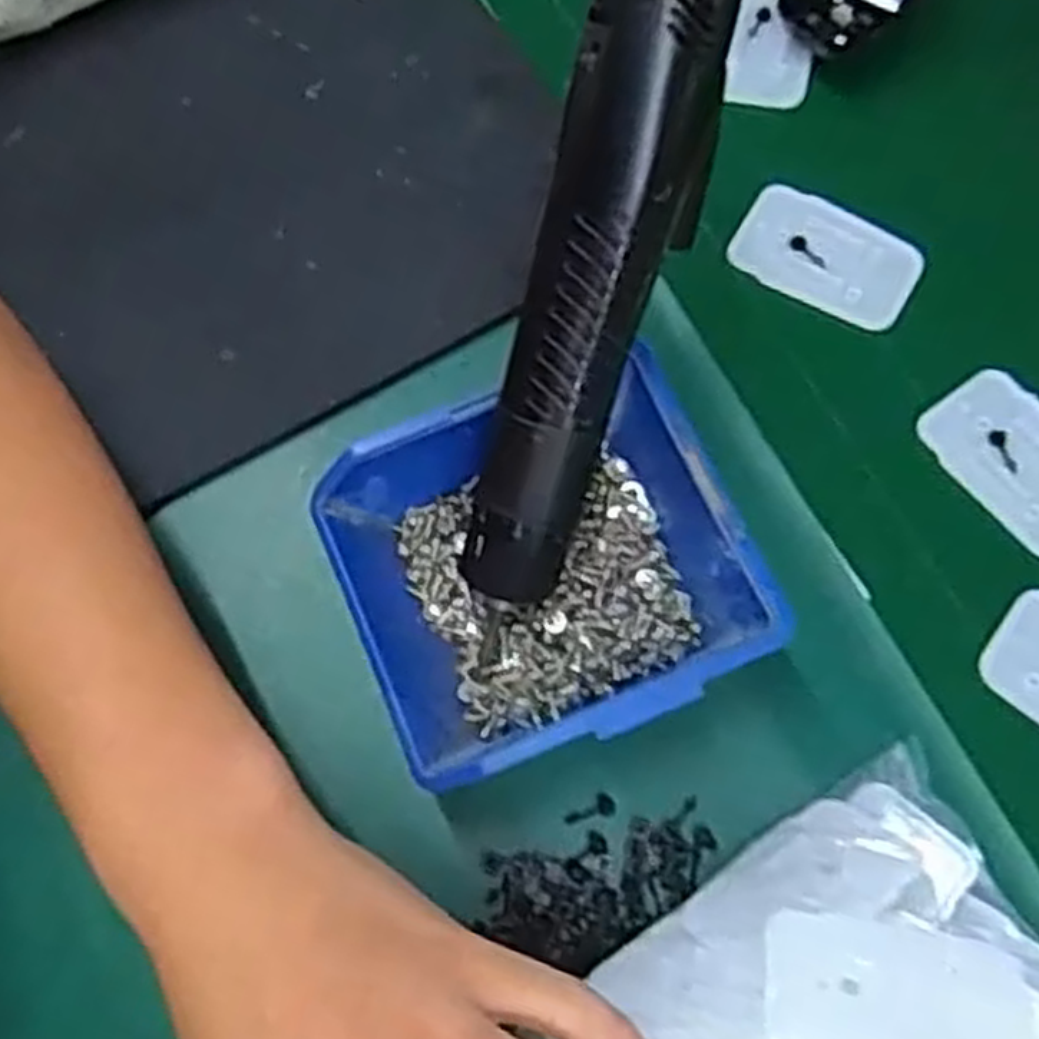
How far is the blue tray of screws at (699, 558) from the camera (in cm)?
37.3
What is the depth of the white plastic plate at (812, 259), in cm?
44.7
